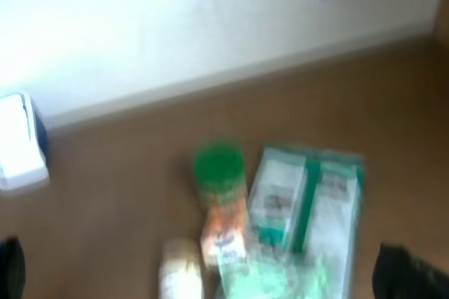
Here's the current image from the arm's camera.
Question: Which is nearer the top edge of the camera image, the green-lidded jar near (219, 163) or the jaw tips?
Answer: The green-lidded jar near (219, 163)

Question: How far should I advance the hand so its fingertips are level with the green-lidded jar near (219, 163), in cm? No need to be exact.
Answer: 32 cm

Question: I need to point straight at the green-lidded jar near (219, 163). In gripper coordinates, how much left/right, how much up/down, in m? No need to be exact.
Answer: Right by 0.03 m, down by 0.15 m

